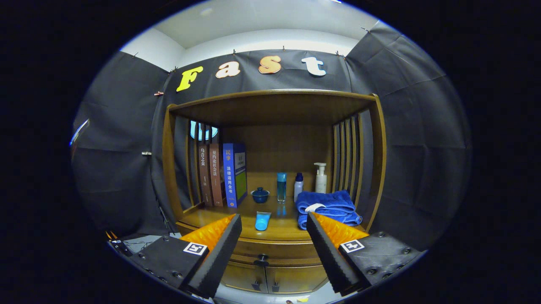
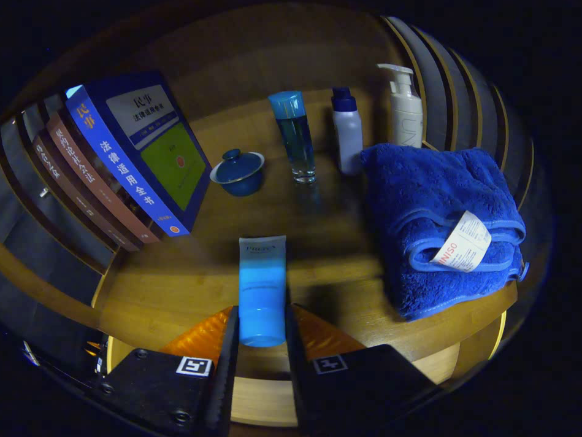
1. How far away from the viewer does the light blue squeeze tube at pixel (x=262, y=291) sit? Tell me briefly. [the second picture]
About 13.6 cm.
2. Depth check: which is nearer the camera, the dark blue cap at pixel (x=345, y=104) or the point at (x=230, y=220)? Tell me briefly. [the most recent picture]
The dark blue cap at pixel (x=345, y=104) is in front.
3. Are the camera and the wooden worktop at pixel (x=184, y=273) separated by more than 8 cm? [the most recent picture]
Yes
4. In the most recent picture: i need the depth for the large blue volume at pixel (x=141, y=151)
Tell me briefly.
That's 16.2 cm.
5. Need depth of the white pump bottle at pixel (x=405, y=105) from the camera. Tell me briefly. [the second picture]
Estimated at 17.4 cm.
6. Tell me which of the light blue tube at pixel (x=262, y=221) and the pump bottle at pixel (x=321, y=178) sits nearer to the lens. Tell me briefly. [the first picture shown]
The light blue tube is closer.
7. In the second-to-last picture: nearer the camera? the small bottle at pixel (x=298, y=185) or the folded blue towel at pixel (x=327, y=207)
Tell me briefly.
The folded blue towel, I think.
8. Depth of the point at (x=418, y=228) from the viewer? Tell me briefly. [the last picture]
About 10.3 cm from the camera.
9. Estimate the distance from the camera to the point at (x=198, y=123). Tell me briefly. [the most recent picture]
Around 26.4 cm.
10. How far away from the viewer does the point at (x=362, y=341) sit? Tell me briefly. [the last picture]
Approximately 11.8 cm.
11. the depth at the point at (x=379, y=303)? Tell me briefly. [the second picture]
The camera is 13.7 cm from the point at (x=379, y=303).
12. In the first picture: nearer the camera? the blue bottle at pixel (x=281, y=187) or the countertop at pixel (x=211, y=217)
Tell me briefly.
That's the countertop.
